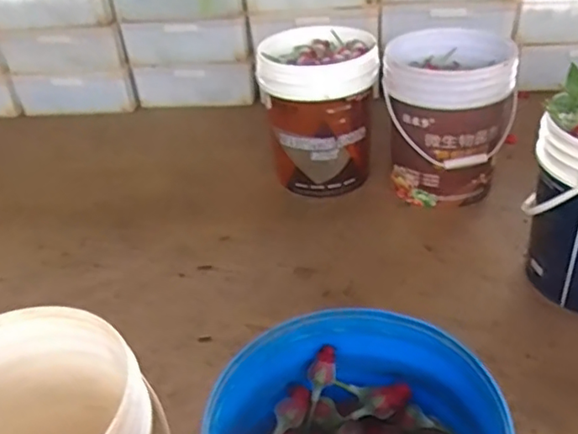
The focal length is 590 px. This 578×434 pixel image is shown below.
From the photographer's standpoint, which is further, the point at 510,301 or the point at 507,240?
the point at 507,240

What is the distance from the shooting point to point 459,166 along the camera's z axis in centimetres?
140.4

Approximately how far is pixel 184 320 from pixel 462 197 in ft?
2.443

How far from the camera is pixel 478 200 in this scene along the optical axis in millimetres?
1497

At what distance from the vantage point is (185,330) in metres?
1.242

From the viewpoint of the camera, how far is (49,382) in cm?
82.0

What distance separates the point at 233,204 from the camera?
1.561 metres

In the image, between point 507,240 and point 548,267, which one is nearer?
point 548,267

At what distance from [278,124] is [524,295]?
720 millimetres

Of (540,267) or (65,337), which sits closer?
(65,337)

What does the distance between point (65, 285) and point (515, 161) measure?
1203mm

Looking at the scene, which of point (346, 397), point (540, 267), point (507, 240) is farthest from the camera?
point (507, 240)

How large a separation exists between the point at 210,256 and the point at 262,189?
0.926 feet

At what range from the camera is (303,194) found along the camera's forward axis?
156.4cm

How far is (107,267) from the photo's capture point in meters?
1.373

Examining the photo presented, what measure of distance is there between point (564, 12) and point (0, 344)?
1.815 meters

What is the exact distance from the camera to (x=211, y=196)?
1605 millimetres

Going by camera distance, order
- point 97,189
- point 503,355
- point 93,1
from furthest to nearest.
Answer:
point 93,1 → point 97,189 → point 503,355

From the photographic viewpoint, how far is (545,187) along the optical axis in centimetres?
114.7

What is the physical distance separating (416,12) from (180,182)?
2.949 ft

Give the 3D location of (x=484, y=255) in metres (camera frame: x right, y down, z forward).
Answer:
(0.432, 0.085, 1.305)

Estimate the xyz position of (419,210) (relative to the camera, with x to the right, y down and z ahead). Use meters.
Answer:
(0.328, -0.016, 1.482)

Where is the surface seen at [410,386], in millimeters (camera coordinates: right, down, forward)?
(145, 202, 704)
